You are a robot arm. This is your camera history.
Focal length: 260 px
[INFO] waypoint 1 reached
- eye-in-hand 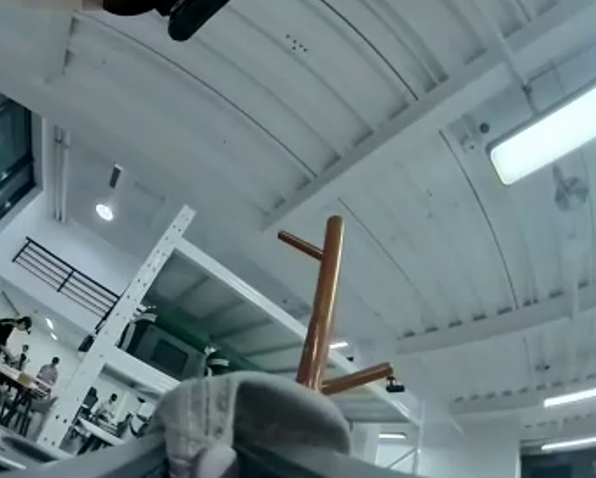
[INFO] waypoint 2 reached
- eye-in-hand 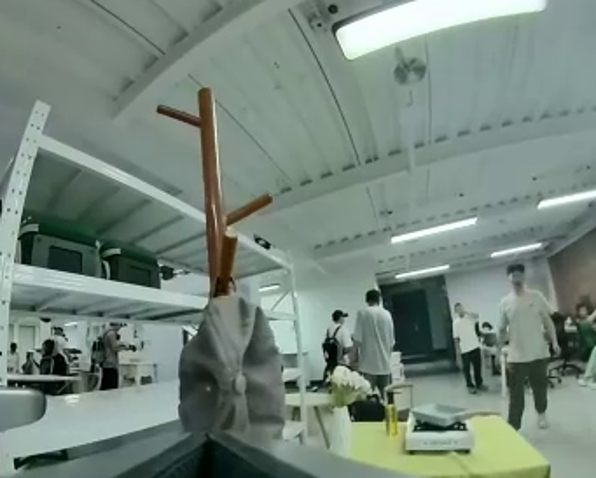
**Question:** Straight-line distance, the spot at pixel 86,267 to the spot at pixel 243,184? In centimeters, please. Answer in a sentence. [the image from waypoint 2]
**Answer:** It comes to 217 cm.

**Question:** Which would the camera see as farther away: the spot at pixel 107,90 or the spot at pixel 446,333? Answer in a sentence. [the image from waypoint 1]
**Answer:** The spot at pixel 446,333 lies farther out.

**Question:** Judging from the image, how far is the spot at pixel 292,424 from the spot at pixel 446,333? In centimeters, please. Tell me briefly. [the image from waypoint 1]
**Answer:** 280 cm or so.

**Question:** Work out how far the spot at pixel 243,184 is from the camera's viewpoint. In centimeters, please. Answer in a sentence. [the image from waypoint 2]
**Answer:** It's roughly 275 cm from the lens.

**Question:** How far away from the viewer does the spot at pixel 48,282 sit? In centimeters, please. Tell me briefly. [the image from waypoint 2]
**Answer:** Around 44 cm.

